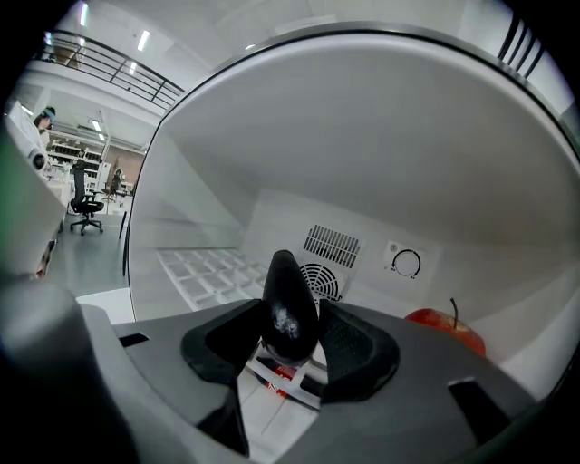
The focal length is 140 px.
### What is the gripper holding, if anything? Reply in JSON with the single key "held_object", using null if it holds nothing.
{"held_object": "eggplant"}

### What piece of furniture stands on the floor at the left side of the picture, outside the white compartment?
A black office chair

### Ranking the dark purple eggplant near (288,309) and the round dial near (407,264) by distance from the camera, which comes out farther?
the round dial

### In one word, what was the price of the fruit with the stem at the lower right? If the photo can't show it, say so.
Unknown

